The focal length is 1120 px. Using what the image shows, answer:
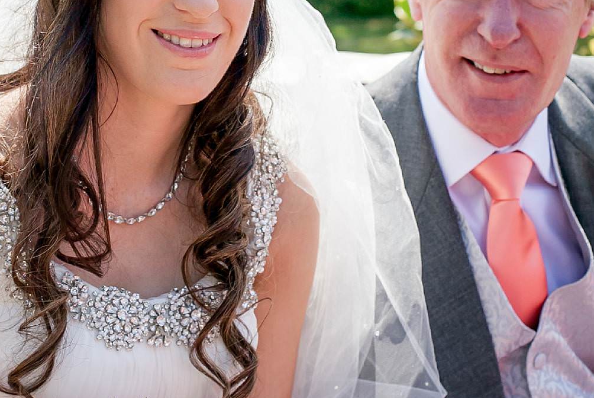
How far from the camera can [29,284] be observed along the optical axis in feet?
5.92

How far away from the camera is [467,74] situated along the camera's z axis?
7.21 feet

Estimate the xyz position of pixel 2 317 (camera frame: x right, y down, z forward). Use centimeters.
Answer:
(-48, 19, 182)

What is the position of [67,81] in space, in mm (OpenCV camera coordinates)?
(-377, -192, 1815)

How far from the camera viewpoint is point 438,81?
7.40ft

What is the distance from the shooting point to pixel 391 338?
217 centimetres

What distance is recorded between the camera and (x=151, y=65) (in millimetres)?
1773

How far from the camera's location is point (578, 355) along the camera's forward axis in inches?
89.2

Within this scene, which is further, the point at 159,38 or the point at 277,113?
the point at 277,113

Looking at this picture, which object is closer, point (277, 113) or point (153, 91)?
point (153, 91)

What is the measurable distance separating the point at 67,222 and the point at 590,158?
3.60 ft

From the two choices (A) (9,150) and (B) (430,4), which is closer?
(A) (9,150)

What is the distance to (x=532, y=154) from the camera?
7.49 ft

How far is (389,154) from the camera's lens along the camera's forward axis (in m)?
2.18

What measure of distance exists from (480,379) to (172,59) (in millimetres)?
846

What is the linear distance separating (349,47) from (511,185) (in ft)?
15.6

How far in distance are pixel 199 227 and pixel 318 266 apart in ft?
0.94

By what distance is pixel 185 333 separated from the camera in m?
1.92

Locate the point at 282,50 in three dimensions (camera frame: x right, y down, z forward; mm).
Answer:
(-29, -295, 2213)

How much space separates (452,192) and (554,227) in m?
0.23

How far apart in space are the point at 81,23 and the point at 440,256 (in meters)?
0.82
